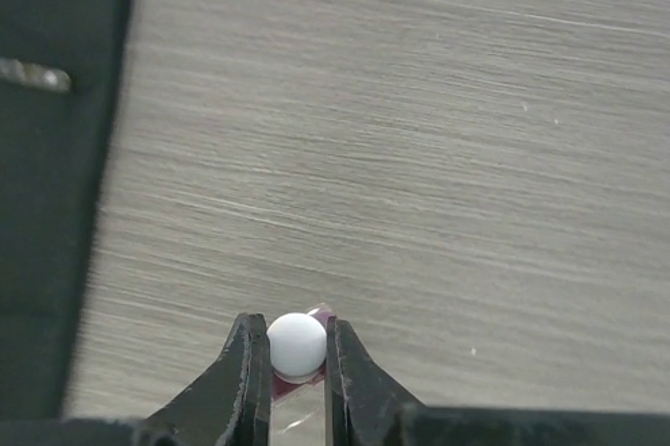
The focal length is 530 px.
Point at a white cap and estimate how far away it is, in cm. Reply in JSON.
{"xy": [299, 335], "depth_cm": 12.9}
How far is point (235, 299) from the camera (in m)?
0.316
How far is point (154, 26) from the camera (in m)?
0.352
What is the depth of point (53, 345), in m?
0.306
